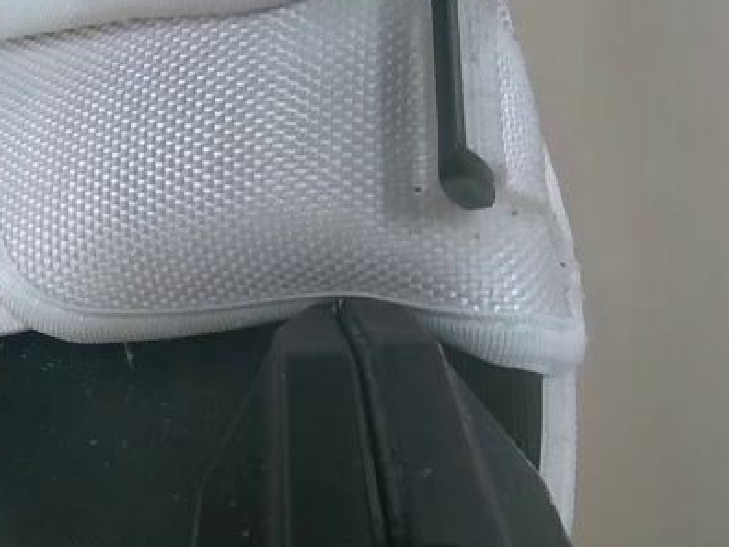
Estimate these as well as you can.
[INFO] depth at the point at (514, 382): 10.0 centimeters
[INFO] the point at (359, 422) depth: 6.3 centimeters
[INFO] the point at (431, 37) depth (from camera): 9.8 centimeters
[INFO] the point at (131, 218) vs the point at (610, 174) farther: The point at (610, 174)
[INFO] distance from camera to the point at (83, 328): 9.7 centimeters
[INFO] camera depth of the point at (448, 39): 9.2 centimeters
